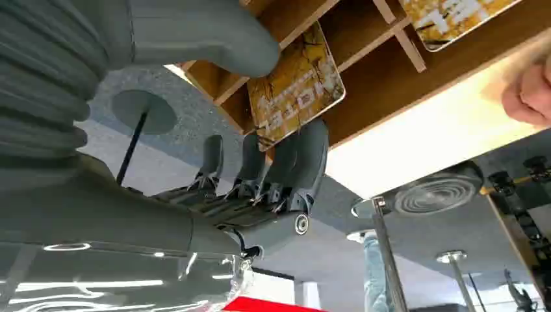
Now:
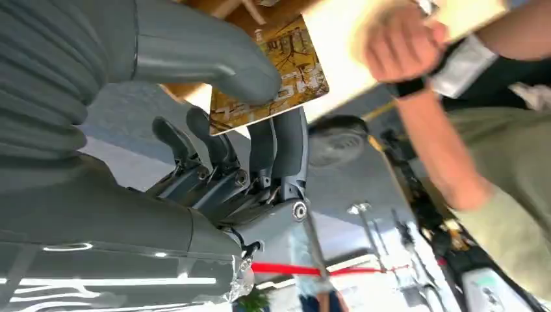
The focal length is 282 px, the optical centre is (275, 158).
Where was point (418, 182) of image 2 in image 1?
[545, 240]
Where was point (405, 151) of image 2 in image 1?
[525, 199]
